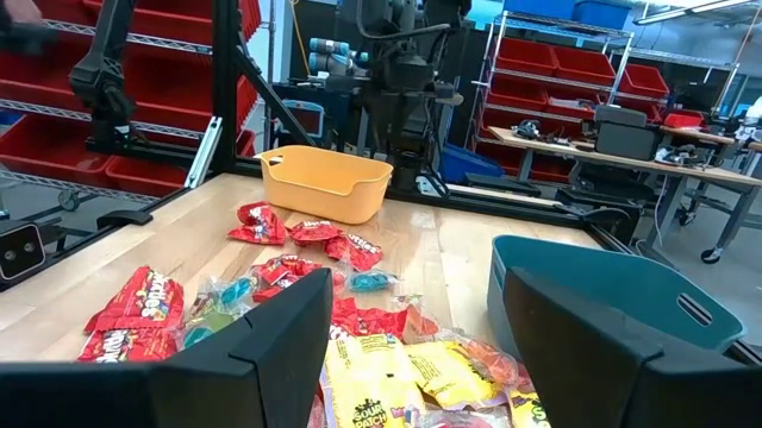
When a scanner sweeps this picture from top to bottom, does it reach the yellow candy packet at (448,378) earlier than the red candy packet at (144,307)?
no
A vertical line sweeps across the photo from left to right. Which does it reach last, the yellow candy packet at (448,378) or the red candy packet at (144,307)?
the yellow candy packet
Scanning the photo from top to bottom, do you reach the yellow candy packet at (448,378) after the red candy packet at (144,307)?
yes
